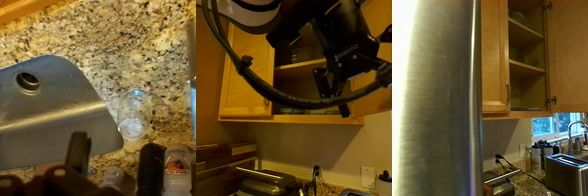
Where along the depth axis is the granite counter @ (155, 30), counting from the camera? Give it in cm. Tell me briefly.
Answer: Around 66.6 centimeters.
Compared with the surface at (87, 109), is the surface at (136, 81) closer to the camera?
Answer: yep
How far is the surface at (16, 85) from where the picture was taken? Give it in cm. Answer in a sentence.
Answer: The camera is 123.4 centimeters from the surface at (16, 85).
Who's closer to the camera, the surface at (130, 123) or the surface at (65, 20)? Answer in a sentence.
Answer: The surface at (65, 20) is in front.
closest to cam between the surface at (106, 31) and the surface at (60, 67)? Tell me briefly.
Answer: The surface at (106, 31).
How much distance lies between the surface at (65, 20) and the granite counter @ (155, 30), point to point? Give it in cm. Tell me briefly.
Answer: Roughly 19.7 centimeters in a straight line.
